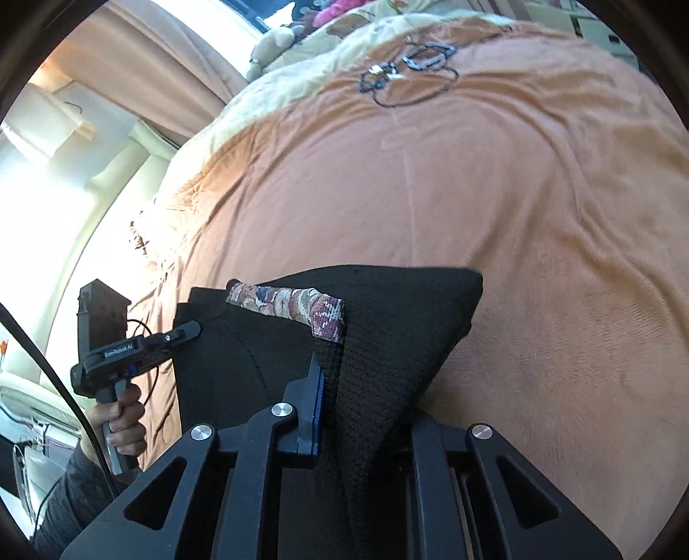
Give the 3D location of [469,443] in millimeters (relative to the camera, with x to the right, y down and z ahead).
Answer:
(38, 45, 65)

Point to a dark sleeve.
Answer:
(69, 504)

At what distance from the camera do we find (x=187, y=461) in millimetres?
54

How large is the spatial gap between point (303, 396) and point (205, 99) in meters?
1.671

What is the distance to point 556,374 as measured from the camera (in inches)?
4.48

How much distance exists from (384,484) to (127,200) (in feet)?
5.538

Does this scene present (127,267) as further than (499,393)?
Yes

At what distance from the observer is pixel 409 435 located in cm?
7.3

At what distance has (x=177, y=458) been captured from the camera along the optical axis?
0.055 metres

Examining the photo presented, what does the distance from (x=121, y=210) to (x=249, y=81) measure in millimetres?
979

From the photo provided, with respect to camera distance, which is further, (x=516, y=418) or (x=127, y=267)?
(x=127, y=267)

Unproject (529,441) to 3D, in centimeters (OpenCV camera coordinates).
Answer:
(10.2, 8.2, 10.4)

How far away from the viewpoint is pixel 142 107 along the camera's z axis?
1.040 meters

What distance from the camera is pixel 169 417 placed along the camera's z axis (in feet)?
1.099

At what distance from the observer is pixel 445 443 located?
6.8 centimetres

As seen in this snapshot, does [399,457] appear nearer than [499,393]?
Yes

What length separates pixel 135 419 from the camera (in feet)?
0.692

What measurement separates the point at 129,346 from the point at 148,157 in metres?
1.715
